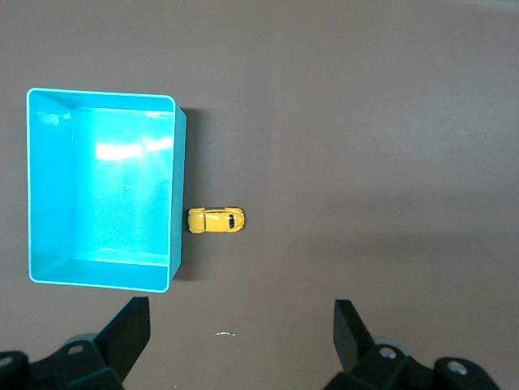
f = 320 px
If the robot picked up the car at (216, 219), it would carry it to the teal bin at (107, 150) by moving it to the left in the frame.
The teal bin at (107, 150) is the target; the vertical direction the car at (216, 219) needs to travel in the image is up.
